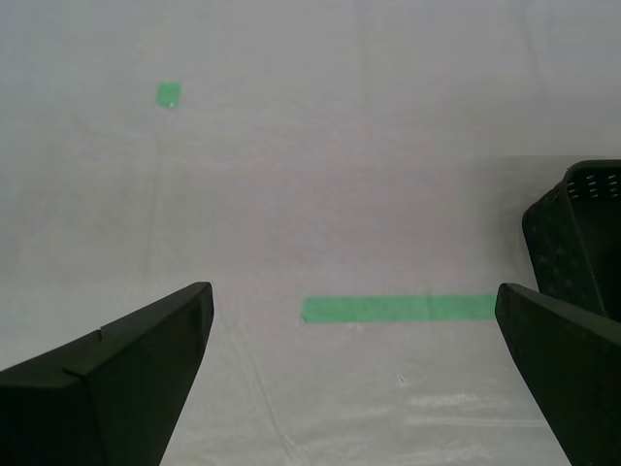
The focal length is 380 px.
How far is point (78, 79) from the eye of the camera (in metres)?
0.33

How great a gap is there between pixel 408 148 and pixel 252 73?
0.15 m

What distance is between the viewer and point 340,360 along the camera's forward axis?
0.26m

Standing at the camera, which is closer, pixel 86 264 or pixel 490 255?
pixel 86 264

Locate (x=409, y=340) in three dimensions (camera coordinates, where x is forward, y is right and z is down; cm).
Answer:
(27.0, 6.5, 7.4)

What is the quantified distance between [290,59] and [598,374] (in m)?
0.34

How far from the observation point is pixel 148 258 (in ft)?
0.91

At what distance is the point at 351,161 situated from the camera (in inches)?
12.42

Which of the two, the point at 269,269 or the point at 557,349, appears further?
the point at 269,269

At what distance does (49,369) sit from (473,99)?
374 mm

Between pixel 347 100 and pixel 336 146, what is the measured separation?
0.05 meters

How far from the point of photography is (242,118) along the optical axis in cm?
32.2

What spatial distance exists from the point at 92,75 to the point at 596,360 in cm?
39.4

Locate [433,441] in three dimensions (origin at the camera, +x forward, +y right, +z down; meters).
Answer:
(0.248, 0.076, 0.135)

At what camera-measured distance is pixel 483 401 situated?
0.26 metres

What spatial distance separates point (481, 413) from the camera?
0.845 feet

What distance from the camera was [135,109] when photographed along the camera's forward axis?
0.32m

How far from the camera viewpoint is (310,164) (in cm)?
31.2

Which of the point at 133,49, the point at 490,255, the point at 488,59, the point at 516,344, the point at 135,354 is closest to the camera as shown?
the point at 135,354

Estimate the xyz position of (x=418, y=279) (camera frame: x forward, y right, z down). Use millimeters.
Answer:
(287, 76, 32)

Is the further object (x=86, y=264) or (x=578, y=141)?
(x=578, y=141)

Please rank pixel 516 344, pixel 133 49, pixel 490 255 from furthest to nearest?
pixel 133 49
pixel 490 255
pixel 516 344

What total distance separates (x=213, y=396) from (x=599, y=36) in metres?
0.50
